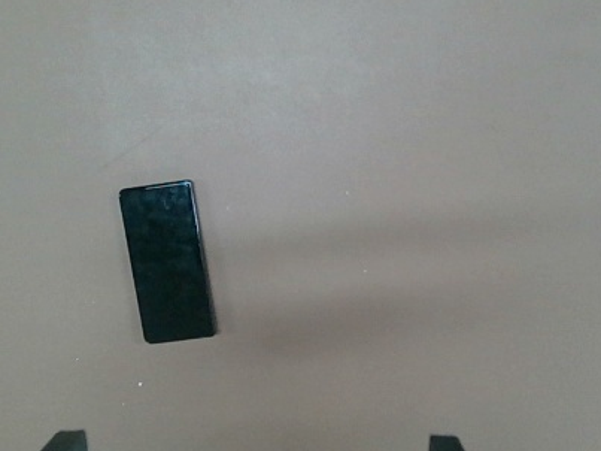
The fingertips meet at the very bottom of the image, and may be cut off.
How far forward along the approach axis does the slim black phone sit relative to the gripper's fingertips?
~0.405 metres
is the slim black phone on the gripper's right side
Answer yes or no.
no
